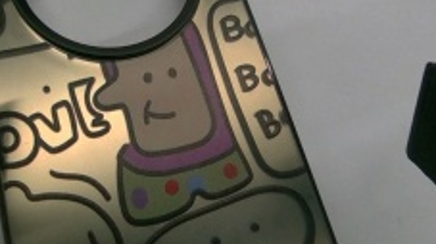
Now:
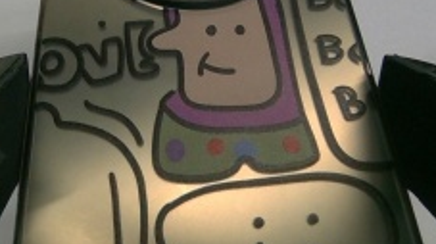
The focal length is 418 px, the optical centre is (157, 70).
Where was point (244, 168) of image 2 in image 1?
moved
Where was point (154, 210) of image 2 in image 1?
moved
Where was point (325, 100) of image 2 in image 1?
moved
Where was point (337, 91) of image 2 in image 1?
moved
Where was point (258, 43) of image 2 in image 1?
moved
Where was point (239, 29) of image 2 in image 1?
moved
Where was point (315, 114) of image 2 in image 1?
moved
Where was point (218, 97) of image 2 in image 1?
moved
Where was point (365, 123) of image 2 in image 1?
moved
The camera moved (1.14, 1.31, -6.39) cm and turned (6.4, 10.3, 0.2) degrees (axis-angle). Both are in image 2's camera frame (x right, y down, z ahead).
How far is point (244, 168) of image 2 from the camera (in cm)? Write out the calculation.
Match in image 1: it moved, so can't triangulate
Depth by eye ≈ 7.8 cm
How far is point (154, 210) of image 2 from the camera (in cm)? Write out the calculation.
Match in image 1: it moved, so can't triangulate
Depth by eye ≈ 7.5 cm
